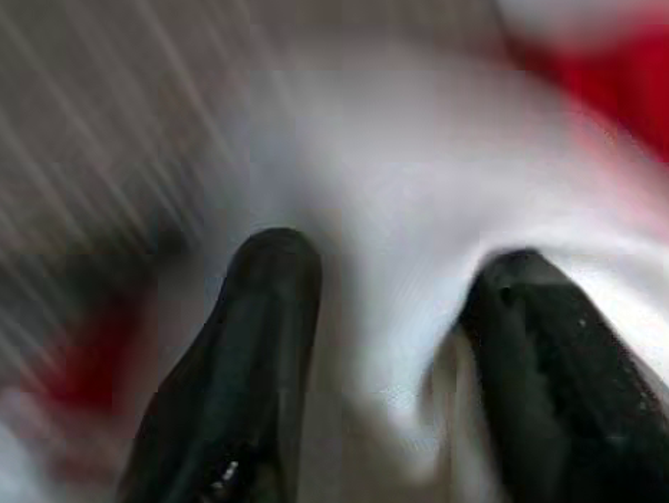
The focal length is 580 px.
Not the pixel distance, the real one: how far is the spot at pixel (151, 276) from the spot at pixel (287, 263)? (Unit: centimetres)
Best guess: 12.1 centimetres.

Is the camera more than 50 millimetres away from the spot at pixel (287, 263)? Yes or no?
yes

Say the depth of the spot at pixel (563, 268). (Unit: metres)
Depth: 0.087 metres.

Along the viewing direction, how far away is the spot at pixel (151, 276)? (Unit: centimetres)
18.7 centimetres.

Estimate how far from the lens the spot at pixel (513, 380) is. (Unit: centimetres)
It's about 6.9 centimetres away.

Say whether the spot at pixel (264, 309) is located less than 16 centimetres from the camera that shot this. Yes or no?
yes

